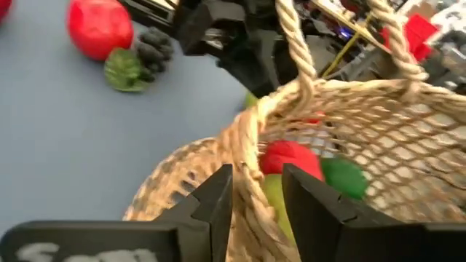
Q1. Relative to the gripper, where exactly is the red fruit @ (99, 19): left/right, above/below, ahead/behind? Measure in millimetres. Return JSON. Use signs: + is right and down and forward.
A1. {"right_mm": -170, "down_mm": -84, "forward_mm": 211}

